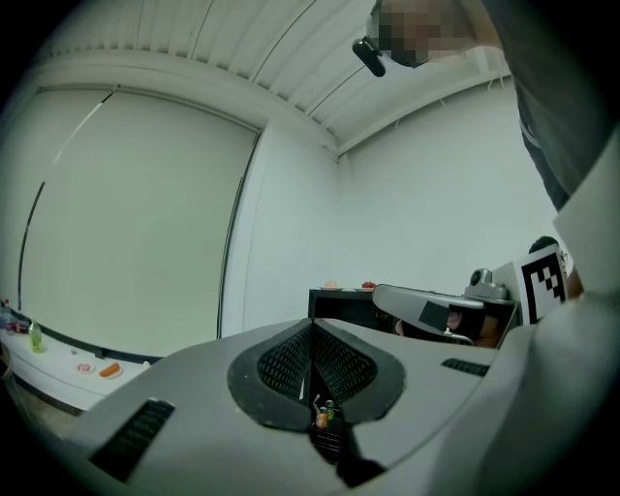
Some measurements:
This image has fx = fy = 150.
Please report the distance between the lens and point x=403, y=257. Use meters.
About 1.114 meters.

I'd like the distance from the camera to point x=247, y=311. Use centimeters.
About 88.6 centimeters.

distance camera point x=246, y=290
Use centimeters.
About 91.3 centimeters.

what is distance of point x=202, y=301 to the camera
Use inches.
About 33.2 inches.

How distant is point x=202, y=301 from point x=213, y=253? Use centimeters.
About 35.4 centimeters.

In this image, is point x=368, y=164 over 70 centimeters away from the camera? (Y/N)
Y.

